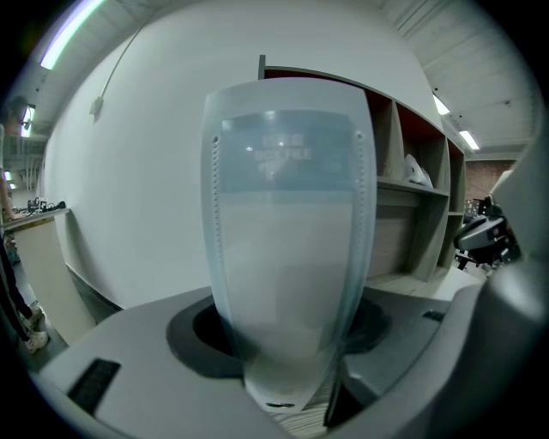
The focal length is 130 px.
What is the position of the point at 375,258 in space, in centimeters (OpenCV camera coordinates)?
(36.5, 14.6, 39.9)

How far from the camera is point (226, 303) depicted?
2.61 inches

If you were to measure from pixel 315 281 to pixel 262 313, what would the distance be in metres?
0.036

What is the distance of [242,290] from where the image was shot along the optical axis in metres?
0.064

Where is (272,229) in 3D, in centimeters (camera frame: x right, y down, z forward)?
(-0.2, 0.5, 5.8)

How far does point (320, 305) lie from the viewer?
6.3cm

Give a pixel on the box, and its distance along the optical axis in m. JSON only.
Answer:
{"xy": [287, 241], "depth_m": 0.058}

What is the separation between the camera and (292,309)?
0.064 meters

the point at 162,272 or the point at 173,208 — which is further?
the point at 162,272

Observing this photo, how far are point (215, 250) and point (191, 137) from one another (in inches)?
15.93

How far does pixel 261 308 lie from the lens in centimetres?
6.5

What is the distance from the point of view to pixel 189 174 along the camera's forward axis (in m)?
0.318

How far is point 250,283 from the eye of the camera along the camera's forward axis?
0.208ft

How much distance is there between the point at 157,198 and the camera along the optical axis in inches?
12.77

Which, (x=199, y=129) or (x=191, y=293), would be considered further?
(x=199, y=129)

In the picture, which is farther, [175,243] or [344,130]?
[175,243]

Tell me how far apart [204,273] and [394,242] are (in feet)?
2.273

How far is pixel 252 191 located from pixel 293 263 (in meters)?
0.039
